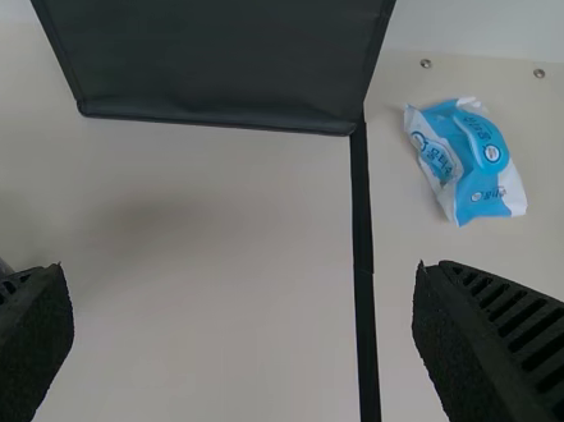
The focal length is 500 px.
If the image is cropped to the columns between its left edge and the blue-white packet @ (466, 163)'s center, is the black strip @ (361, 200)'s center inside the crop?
yes
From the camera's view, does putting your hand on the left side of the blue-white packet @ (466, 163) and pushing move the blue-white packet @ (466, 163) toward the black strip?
no
